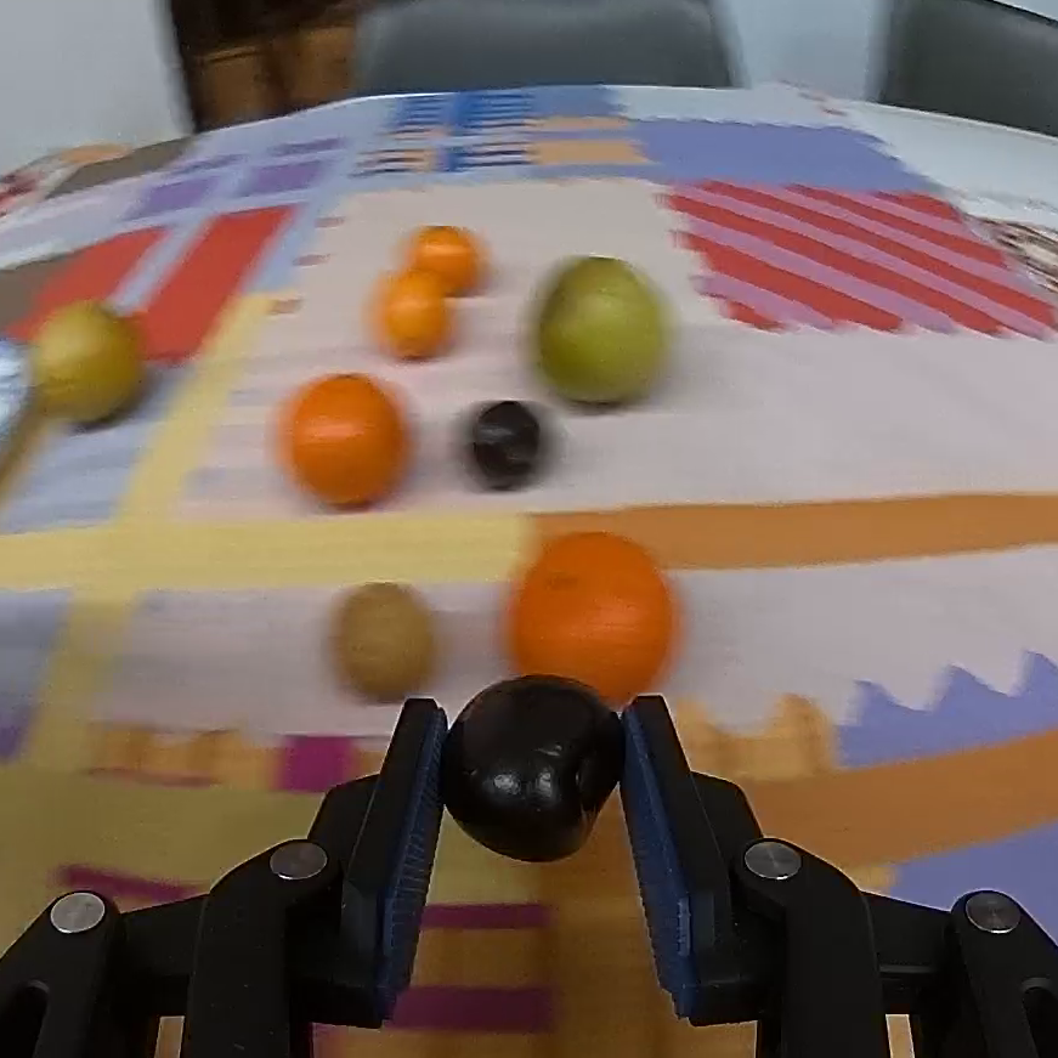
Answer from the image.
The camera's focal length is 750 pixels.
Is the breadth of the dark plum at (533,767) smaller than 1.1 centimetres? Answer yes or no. No
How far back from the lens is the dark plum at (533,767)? 10.4 centimetres
